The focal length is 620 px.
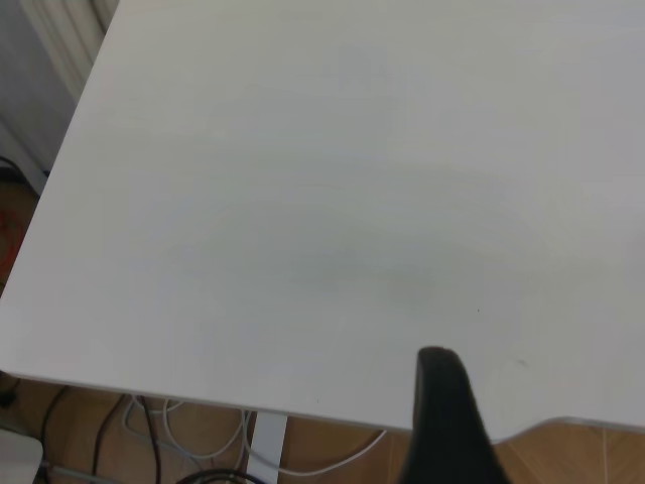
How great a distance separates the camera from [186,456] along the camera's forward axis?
151.9cm

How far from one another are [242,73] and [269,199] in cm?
14.6

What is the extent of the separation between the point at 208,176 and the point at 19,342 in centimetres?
20.2

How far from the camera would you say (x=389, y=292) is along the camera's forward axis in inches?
19.47

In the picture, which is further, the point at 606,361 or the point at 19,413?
the point at 19,413

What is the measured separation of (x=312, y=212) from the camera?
1.741 feet

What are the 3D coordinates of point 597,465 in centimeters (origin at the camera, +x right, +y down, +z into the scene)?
(59.8, 48.4, 139.4)

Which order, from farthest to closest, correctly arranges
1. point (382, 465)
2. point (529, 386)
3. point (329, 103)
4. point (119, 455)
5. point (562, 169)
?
point (119, 455)
point (382, 465)
point (329, 103)
point (562, 169)
point (529, 386)

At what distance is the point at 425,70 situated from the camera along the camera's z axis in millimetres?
594

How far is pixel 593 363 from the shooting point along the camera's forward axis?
463 millimetres

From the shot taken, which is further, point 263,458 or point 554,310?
point 263,458

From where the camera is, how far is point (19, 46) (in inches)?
38.28

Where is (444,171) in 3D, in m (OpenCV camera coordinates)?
(0.101, -0.068, 0.543)

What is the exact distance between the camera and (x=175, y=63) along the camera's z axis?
611 mm

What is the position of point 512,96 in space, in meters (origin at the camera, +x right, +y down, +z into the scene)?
(0.169, -0.142, 0.576)

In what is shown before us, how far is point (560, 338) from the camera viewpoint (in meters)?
0.47

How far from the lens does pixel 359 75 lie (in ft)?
1.95

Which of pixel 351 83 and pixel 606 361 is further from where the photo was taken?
pixel 351 83

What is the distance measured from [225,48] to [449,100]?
22.7cm

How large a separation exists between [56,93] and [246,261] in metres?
0.75

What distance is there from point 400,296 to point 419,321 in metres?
0.03

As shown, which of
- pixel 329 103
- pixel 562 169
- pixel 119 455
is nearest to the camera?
pixel 562 169

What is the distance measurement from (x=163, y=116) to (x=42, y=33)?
38.4 cm
